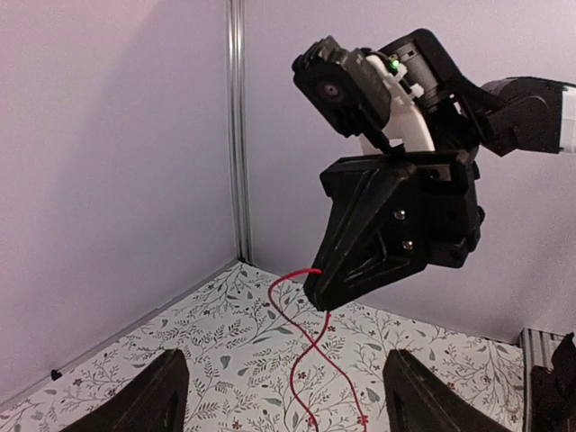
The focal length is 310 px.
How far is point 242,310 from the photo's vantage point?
0.611m

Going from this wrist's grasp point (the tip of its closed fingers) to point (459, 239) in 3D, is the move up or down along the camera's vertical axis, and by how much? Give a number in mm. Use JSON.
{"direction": "up", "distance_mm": 36}

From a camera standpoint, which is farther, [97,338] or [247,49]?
[247,49]

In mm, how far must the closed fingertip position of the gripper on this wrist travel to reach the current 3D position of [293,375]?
419

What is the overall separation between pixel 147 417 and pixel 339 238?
0.121 meters

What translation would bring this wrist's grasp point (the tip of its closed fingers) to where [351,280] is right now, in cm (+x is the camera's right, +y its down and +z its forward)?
(3.4, -1.6, 6.2)

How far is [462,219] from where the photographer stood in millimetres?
155

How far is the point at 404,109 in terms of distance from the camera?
0.160 meters

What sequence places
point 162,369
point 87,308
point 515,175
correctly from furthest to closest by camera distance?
1. point 87,308
2. point 515,175
3. point 162,369

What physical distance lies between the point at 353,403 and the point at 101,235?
50.8 centimetres

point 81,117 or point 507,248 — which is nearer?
point 81,117

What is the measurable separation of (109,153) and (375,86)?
48.5 cm

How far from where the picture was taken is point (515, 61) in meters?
0.374

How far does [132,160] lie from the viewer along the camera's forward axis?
1.690ft

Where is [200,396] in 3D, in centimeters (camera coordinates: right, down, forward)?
(-13.2, 28.7, 40.7)

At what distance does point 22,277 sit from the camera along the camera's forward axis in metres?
0.361

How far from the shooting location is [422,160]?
0.530 feet

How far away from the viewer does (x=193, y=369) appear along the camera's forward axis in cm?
45.8

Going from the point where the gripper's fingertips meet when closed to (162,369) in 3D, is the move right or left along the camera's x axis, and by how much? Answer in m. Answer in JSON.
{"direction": "left", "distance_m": 0.036}

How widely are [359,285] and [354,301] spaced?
51.0 centimetres

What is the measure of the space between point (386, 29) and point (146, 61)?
0.448 m

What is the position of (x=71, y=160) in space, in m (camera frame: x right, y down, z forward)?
(-0.347, -0.083, 0.411)

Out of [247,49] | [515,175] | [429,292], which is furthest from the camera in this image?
[247,49]

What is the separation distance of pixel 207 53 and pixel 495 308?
0.828 meters

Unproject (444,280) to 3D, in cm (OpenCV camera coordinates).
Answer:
(33.0, 14.2, 56.9)

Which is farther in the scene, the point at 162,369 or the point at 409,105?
the point at 409,105

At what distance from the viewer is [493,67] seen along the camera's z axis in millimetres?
399
